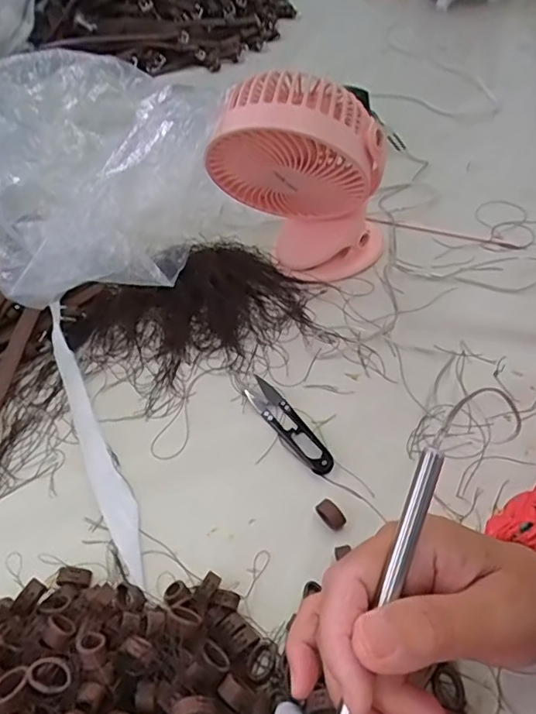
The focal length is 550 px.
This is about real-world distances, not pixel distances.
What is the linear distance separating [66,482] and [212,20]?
855 mm

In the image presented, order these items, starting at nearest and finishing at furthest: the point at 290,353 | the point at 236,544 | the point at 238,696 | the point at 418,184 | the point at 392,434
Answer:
the point at 238,696, the point at 236,544, the point at 392,434, the point at 290,353, the point at 418,184

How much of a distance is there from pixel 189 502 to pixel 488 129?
0.523 metres

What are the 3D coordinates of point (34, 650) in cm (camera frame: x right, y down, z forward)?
(-12.3, 15.5, 28.8)

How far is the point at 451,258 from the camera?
0.526m

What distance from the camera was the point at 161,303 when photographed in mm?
493

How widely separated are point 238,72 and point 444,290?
602 millimetres

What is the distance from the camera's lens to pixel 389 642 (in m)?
0.190

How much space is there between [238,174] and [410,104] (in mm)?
396

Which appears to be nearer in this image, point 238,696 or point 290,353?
point 238,696

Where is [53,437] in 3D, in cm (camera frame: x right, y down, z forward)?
(-17.0, 6.4, 43.2)

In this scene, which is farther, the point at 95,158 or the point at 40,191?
the point at 95,158

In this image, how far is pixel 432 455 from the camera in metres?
0.214

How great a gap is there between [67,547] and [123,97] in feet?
1.361

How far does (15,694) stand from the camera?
256 millimetres

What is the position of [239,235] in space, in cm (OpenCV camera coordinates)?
(-3.1, -13.4, 60.5)

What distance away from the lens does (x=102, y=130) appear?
0.512 m

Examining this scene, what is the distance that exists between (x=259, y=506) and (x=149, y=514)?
0.255ft

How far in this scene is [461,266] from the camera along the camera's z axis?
0.519 meters

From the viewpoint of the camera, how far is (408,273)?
51.1cm

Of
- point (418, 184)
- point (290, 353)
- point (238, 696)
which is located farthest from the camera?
point (418, 184)

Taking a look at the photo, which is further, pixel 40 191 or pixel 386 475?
pixel 40 191

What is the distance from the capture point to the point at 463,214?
1.885 feet
